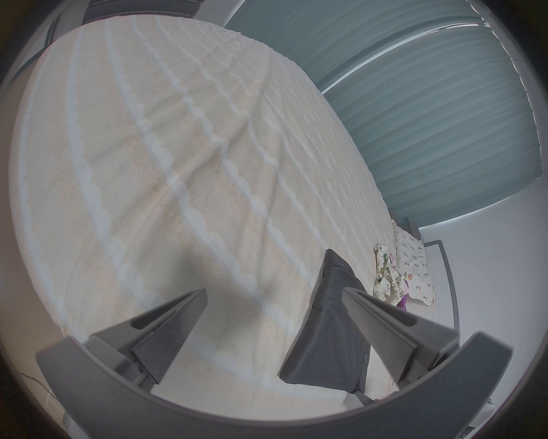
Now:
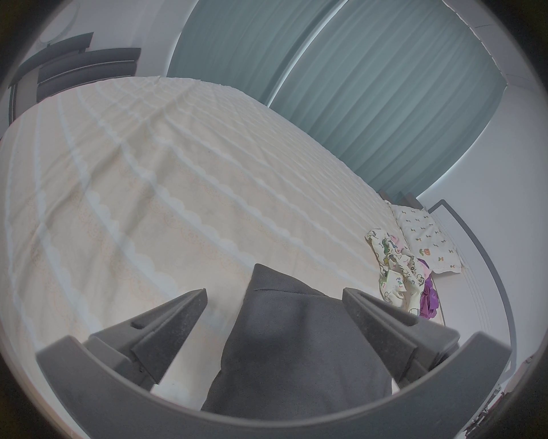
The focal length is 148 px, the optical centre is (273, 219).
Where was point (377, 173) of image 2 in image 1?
[394, 194]
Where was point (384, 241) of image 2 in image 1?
[385, 255]
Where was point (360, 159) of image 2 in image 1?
[384, 176]
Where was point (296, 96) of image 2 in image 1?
[350, 95]
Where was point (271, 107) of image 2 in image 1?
[326, 97]
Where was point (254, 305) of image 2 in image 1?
[332, 274]
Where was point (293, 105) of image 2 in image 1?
[344, 102]
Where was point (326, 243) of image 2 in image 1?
[355, 245]
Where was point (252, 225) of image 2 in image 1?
[326, 221]
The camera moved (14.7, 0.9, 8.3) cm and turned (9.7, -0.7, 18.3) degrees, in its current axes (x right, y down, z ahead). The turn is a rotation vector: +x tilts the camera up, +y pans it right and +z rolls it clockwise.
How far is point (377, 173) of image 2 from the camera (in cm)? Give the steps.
Match in image 1: (394, 194)
Lens distortion: too large to triangulate
Depth by eye ≈ 127.2 cm
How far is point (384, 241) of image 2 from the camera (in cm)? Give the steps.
Match in image 1: (385, 255)
Lens distortion: too large to triangulate
Depth by eye ≈ 40.8 cm
